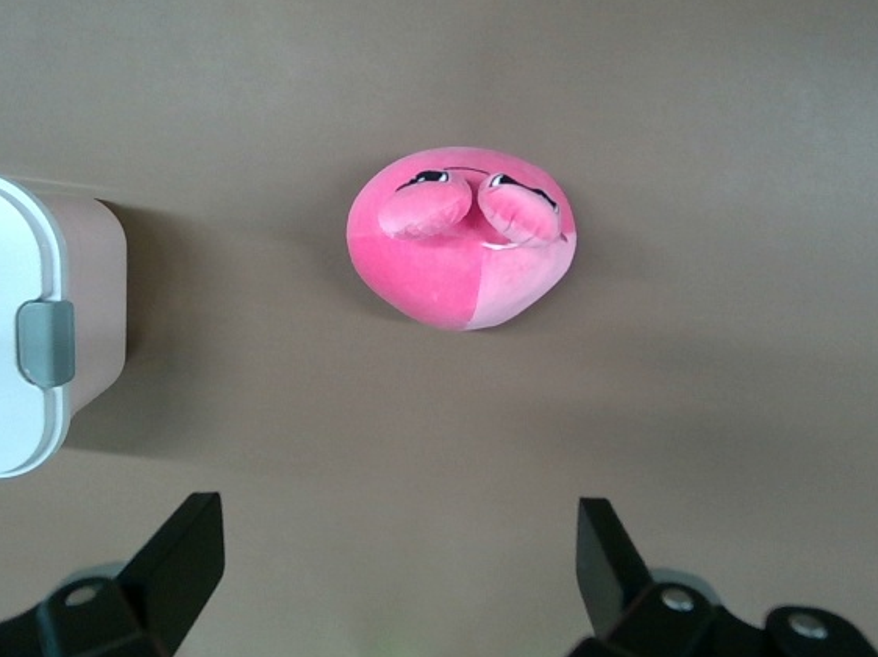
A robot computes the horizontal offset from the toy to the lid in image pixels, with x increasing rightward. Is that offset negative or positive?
negative
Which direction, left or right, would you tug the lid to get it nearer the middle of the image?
right
